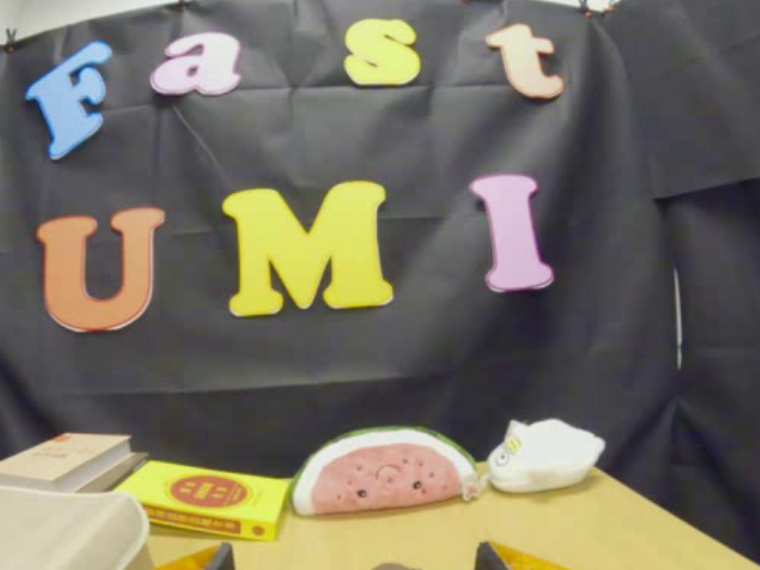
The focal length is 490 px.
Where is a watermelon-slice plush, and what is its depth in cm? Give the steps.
Position in the image: (385, 468)
Edges: (295, 478), (471, 458)
Apparent size = √((471 − 295)² + (478 − 458)²) = 177 px
Physical size ≈ 28.6 cm
Depth = focal length × physical size / apparent size = 490 × 28.6 / 177 = 79.2 cm
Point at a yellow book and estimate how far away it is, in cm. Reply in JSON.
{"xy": [195, 499], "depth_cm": 68.2}
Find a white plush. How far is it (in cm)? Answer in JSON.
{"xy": [546, 453], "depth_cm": 72.5}
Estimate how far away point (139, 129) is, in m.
1.054
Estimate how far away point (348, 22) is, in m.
1.083
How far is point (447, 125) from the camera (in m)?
1.091
